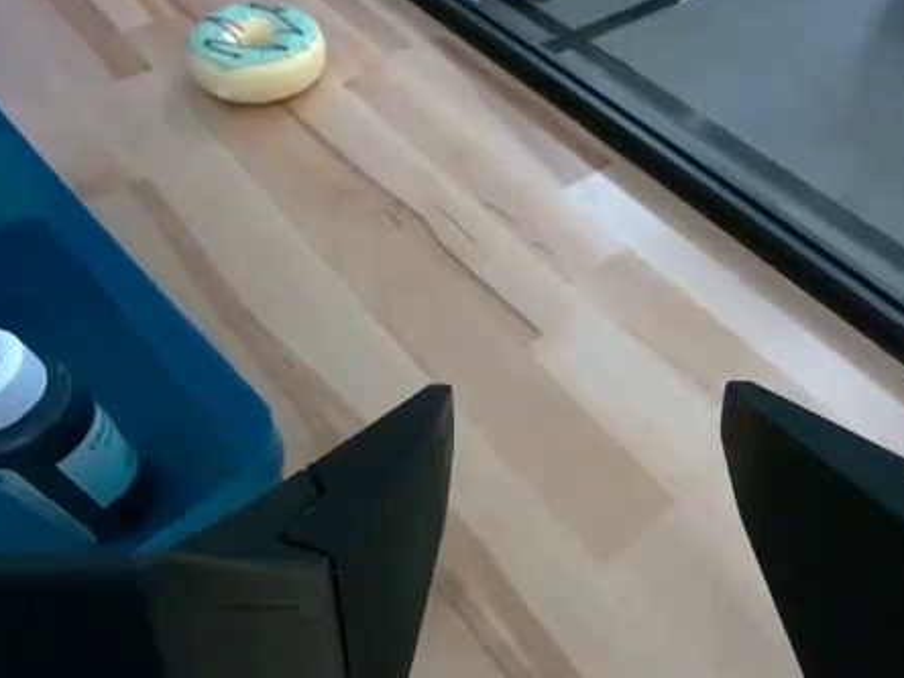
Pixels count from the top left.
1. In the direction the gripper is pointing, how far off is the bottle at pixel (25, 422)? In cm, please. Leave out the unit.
6.7
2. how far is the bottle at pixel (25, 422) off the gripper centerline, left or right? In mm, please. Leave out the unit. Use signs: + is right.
-158
